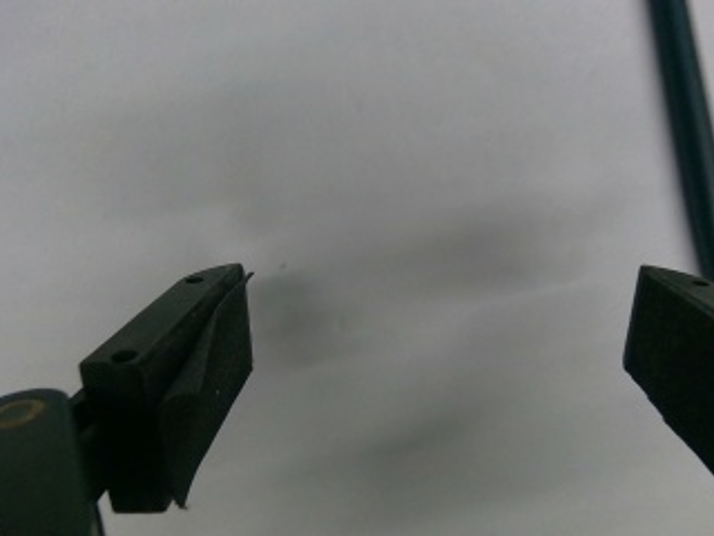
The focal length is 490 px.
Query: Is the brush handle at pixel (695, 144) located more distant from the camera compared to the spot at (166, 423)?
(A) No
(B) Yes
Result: B
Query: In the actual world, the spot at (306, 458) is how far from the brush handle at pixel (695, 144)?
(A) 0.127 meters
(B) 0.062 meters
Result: A
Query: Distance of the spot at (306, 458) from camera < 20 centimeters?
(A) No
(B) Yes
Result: B
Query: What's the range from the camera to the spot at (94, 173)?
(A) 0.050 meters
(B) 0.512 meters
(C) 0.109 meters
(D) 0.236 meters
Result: C
